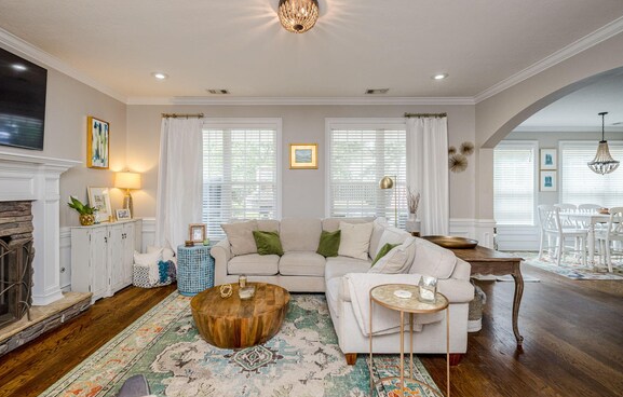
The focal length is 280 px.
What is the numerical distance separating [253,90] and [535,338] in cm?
423

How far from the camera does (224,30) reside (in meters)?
2.50

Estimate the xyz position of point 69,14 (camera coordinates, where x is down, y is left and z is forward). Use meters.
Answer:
(-1.50, 1.97, 2.23)

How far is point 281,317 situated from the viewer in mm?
2430

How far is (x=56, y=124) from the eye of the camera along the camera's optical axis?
3071 millimetres

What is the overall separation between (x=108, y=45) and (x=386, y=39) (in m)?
2.72

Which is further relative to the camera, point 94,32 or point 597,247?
point 597,247

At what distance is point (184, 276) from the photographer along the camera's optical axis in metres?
3.44

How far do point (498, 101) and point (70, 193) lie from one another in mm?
5668

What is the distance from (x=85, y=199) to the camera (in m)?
3.48

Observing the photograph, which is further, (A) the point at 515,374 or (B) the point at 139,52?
(B) the point at 139,52

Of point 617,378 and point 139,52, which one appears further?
point 139,52

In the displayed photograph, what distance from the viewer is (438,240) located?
9.66 feet

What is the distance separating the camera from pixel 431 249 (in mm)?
2315

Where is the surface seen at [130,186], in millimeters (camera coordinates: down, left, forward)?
(-177, 2637, 3964)

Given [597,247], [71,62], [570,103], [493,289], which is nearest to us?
[71,62]

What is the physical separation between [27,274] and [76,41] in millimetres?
2267

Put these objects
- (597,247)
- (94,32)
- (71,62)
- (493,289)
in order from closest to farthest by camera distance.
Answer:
(94,32) → (71,62) → (493,289) → (597,247)

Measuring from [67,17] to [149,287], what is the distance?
3.11 meters

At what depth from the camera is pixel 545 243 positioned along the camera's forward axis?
6.19 m

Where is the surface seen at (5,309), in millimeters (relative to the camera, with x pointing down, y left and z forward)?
(991, 2734, 2391)

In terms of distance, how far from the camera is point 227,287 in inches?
103

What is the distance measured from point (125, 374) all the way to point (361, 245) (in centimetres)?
262
